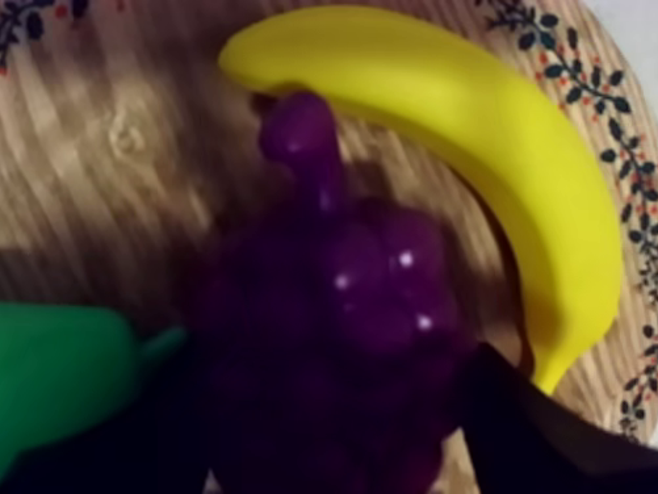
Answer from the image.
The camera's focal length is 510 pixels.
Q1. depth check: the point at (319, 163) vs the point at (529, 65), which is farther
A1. the point at (529, 65)

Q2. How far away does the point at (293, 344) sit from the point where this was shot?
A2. around 4.0 in

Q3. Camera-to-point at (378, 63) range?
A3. around 4.2 in

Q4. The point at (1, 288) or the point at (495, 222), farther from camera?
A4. the point at (495, 222)

